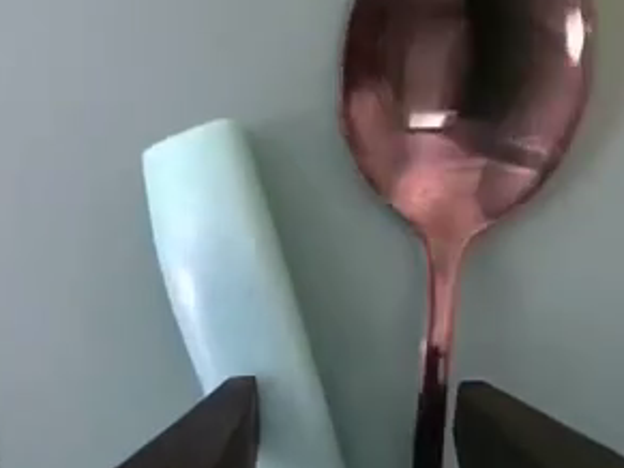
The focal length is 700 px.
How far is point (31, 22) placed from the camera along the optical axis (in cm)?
12.8

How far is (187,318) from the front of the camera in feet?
0.364

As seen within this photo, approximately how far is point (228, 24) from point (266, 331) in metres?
0.055

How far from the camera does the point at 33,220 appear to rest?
0.129 meters

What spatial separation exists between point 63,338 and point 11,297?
1.3 centimetres

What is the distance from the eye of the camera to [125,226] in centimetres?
12.7

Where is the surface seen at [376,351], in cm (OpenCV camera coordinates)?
(1.1, 2.0, 12.0)

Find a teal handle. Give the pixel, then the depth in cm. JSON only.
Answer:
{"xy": [245, 303], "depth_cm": 11.0}

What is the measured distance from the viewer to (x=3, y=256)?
12.9 centimetres

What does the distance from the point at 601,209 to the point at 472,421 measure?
0.047m

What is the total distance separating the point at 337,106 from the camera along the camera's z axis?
0.391 feet

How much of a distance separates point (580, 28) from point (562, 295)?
43 millimetres

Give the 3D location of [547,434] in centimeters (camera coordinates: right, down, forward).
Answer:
(2.9, 2.4, 8.3)

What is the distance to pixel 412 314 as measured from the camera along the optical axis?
0.120m

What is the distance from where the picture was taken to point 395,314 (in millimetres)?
120
